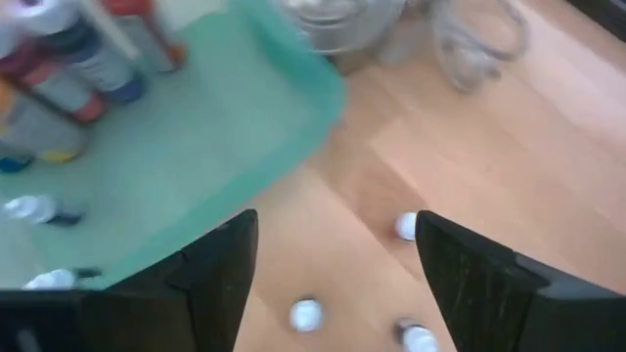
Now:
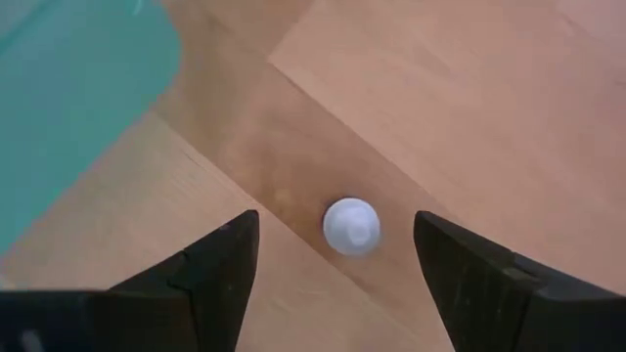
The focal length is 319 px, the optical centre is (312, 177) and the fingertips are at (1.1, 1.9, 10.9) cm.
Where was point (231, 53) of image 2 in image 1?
[348, 138]
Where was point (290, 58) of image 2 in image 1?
[380, 144]
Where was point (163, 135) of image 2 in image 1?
[314, 178]
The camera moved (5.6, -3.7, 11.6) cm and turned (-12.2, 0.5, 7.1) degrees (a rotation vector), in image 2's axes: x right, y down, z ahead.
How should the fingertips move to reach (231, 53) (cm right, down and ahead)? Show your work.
Same point in image 1: (348, 138)
Lens distortion: small
Corrected for the turn = (348, 138) rotated by (12.2, -0.5, -7.1) degrees = (337, 62)
Disparity in x = 337 - 231 = 106 px
Pixels from centre = 337 - 312 = 25 px
Depth = (focal length · move right - pixels from centre · move ahead) / disparity = (319 · 5.6 - 25 · 11.6) / 106 = (1786.4 - 290) / 106 = 1496.4 / 106 = 14.1 cm
Right of the camera = (x - centre x) · depth / focal length = (231 - 312) · 14.1 / 319 = -3.6 cm
Down from the camera = (y - centre y) · depth / focal length = (53 - 177) · 14.1 / 319 = -5.5 cm
From the fingertips = (right, down, depth) - fingertips = (-3.6, -5.5, 14.1) - (1.1, 1.9, 10.9) = (-4.7, -7.4, 3.2) cm
Between the fingers? no
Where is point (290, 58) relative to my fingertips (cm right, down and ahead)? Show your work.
Same point in image 1: (380, 144)
Lens distortion: small
Corrected for the turn = (380, 144) rotated by (12.2, -0.5, -7.1) degrees = (371, 64)
Disparity in x = 371 - 290 = 81 px
Pixels from centre = 371 - 312 = 59 px
Depth = (focal length · move right - pixels from centre · move ahead) / disparity = (319 · 5.6 - 59 · 11.6) / 81 = (1786.4 - 684.4) / 81 = 1102 / 81 = 13.6 cm
Right of the camera = (x - centre x) · depth / focal length = (290 - 312) · 13.6 / 319 = -0.9 cm
Down from the camera = (y - centre y) · depth / focal length = (58 - 177) · 13.6 / 319 = -5.1 cm
From the fingertips = (right, down, depth) - fingertips = (-0.9, -5.1, 13.6) - (1.1, 1.9, 10.9) = (-2.0, -7.0, 2.7) cm
Between the fingers? no
